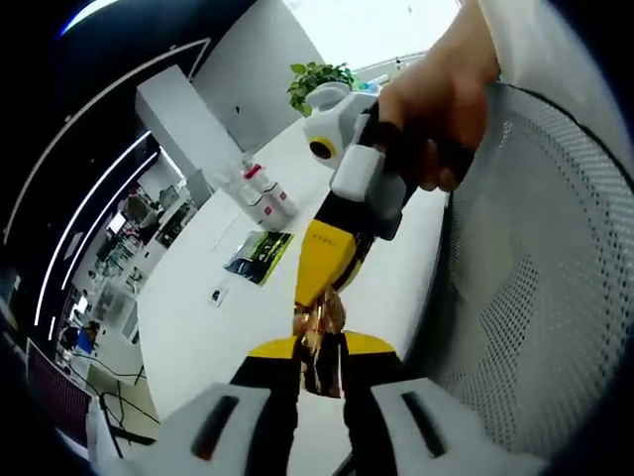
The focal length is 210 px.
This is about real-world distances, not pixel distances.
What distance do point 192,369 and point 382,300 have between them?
0.357 metres

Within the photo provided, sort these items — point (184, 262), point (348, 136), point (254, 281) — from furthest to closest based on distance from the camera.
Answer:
point (184, 262), point (254, 281), point (348, 136)

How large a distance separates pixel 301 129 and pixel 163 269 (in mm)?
1037

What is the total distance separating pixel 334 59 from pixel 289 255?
99.08 inches

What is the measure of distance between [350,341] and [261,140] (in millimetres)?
3626

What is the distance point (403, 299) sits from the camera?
212 mm

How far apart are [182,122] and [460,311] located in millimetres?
3184

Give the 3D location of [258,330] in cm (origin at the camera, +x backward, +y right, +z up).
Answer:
(-27.8, -9.3, -13.6)

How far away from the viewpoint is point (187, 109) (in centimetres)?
203.0

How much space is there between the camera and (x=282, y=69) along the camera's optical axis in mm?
2027

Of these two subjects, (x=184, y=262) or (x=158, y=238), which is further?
(x=158, y=238)

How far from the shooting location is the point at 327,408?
0.538 feet

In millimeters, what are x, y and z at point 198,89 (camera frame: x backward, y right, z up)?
(-2590, -2228, 2708)

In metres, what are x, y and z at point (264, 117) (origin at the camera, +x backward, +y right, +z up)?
(-2.747, -0.857, 1.855)

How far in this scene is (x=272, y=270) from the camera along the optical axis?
1.166ft

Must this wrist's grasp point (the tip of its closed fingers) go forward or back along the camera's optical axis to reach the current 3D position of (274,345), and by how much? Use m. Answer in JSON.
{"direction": "back", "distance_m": 0.035}

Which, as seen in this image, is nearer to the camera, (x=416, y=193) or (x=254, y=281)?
(x=416, y=193)

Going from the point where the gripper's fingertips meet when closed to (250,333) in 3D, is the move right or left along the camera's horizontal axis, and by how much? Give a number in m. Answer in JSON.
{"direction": "left", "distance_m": 0.105}

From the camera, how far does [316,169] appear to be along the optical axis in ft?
1.839

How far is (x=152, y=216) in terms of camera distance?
2608 mm

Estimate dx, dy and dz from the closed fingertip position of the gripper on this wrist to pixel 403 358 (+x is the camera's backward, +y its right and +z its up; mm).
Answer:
(-45, 84, -67)

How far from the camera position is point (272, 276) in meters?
0.345

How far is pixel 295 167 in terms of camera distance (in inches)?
25.93

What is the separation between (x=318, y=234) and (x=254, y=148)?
3.781 meters

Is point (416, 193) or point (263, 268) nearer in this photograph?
point (416, 193)

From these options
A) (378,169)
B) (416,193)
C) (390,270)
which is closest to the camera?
(378,169)

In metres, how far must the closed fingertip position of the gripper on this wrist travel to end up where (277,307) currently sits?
0.185
